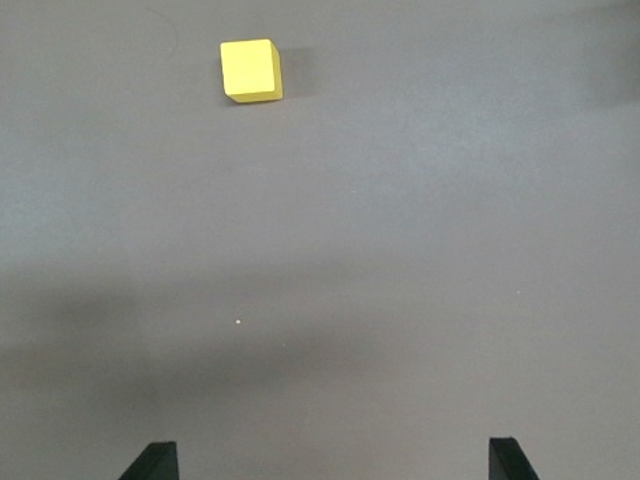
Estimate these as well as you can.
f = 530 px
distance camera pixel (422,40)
approximately 55.2 centimetres
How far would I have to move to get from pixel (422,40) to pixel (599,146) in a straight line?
approximately 22.0 centimetres
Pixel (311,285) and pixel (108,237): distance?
approximately 23.2 centimetres
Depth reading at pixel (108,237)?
approximately 60.7 centimetres
